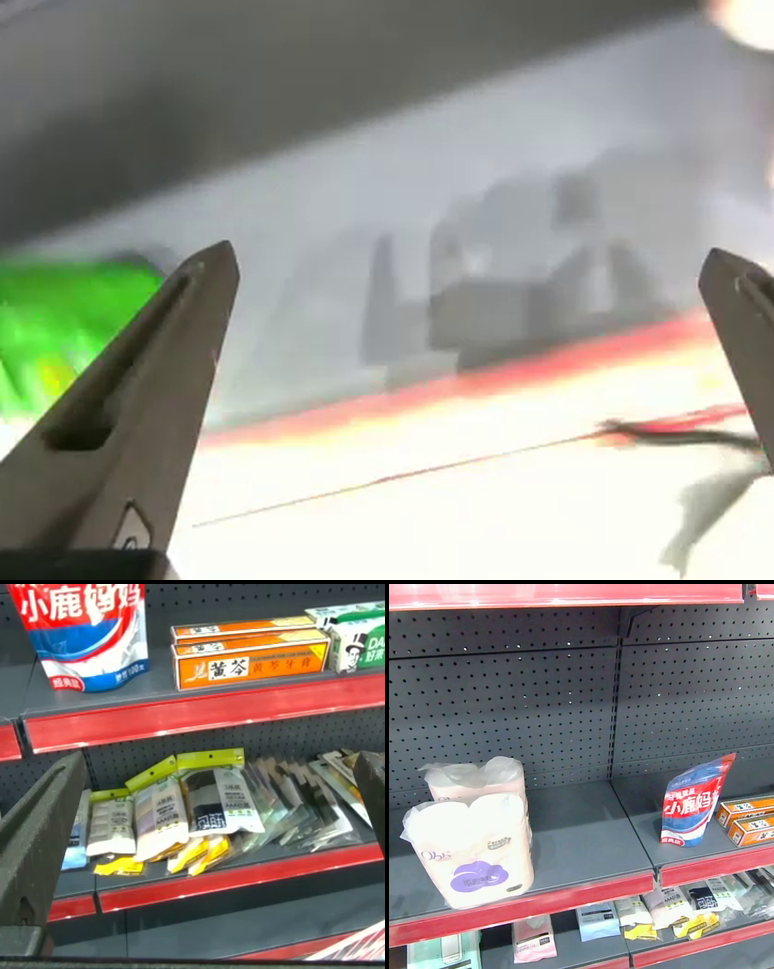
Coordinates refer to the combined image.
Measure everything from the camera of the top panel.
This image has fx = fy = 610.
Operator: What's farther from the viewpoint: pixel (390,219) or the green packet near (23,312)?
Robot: Pixel (390,219)
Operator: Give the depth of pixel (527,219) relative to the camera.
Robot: 27.6cm
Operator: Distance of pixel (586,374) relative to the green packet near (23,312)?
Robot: 21.6cm
